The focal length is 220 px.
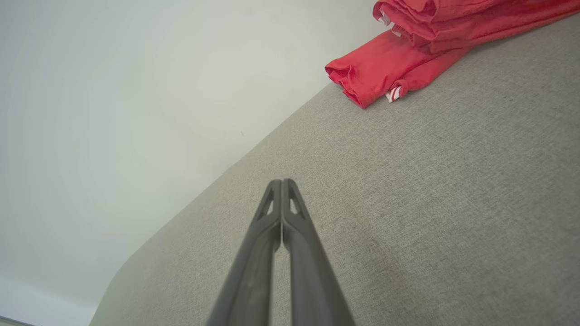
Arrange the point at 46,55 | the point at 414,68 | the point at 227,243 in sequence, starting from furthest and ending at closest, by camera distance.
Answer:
the point at 46,55
the point at 227,243
the point at 414,68

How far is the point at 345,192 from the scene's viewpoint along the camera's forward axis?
221 mm

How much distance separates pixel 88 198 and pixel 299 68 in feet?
2.503

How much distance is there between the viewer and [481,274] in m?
0.125

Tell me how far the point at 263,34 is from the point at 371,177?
477 mm

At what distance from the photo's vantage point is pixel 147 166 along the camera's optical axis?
65.8cm

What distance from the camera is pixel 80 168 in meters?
0.638

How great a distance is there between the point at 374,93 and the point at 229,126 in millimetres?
453

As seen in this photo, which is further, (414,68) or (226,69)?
(226,69)

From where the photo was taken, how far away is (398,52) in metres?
0.266

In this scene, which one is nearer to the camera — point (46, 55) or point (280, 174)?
point (280, 174)

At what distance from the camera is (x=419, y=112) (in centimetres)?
22.2

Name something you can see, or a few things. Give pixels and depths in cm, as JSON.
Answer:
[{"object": "garment", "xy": [408, 50], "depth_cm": 25.7}]

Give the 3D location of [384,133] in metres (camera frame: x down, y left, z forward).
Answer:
(-0.050, -0.100, 0.236)

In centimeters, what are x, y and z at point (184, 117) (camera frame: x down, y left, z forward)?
(-17.1, 28.5, 59.5)

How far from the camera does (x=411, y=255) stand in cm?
15.4

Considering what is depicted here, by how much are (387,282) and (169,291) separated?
1.009ft

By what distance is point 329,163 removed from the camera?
0.262 m
